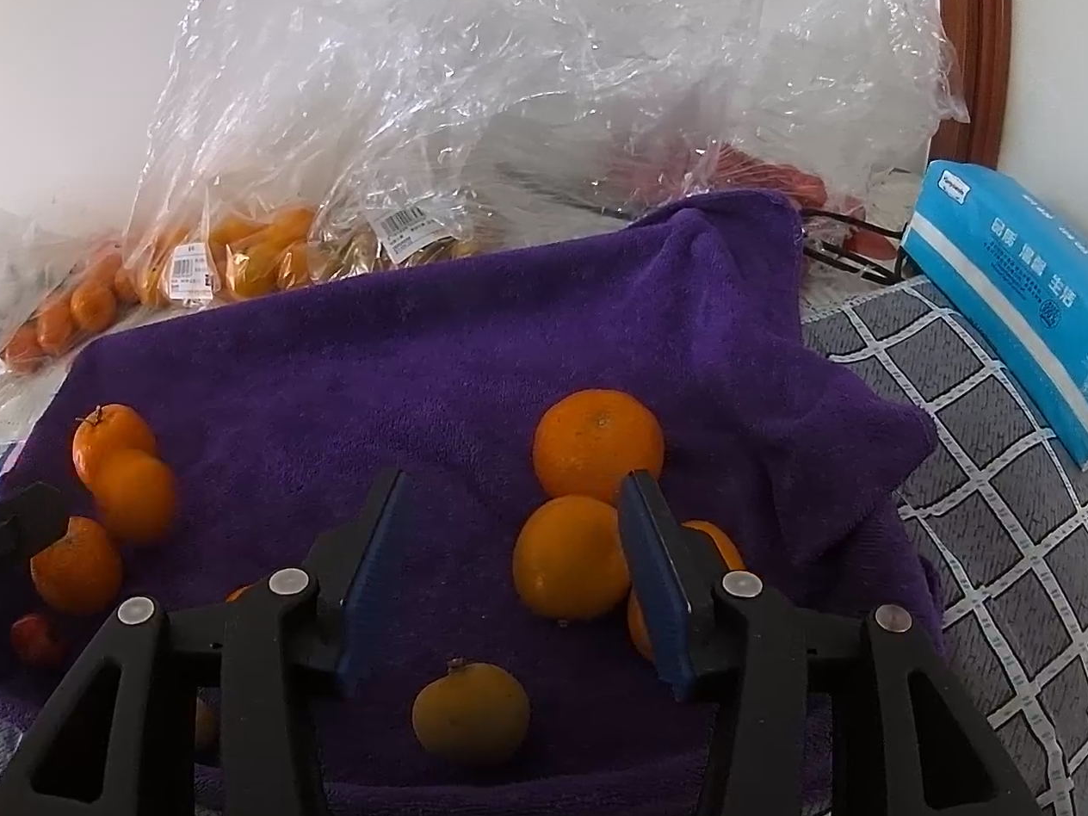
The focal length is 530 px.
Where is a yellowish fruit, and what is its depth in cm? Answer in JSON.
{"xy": [469, 714], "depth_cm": 9.7}
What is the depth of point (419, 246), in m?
0.27
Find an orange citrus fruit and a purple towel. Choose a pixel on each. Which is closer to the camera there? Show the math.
Orange citrus fruit: pixel (593, 438), depth: about 15.0 cm
Purple towel: pixel (278, 404), depth: about 22.0 cm
Compare the depths: 15.0 < 22.0
Answer: orange citrus fruit
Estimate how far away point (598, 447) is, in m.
0.15
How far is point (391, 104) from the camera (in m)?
0.27
